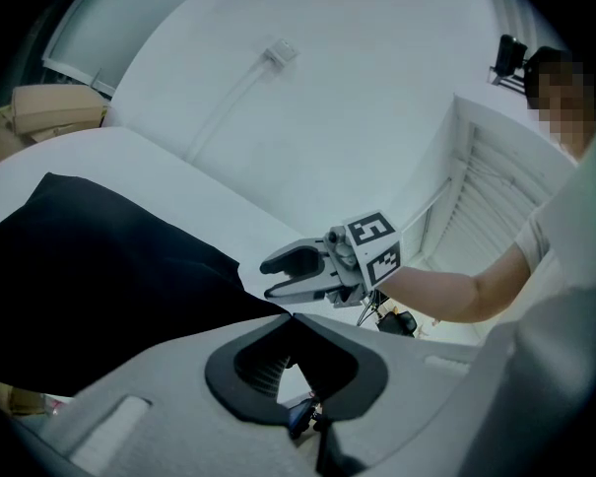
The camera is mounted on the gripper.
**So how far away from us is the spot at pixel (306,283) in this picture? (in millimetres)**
~187 mm

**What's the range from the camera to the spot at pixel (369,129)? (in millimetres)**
~616 mm

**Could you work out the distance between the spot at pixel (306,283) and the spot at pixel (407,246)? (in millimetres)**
~3712 mm

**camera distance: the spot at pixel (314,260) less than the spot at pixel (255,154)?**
yes

